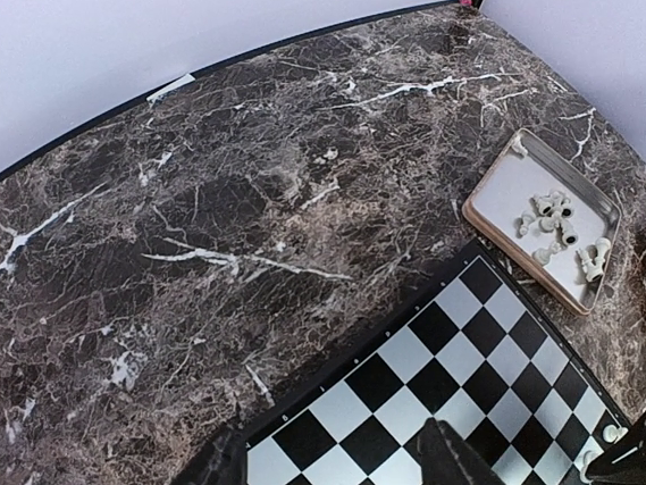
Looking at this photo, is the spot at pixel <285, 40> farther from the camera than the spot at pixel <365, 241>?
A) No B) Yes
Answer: B
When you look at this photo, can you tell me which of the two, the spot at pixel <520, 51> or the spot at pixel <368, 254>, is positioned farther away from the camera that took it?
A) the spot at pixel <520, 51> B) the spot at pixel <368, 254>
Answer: A
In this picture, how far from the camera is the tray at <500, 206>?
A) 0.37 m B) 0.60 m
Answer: A
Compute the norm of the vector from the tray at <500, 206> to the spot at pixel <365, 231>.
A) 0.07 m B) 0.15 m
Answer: B
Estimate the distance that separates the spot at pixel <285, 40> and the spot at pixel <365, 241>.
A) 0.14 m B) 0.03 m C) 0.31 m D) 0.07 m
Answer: C
